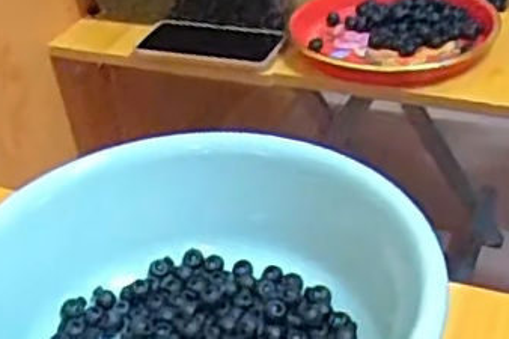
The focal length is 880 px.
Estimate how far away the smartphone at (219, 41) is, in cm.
98.6
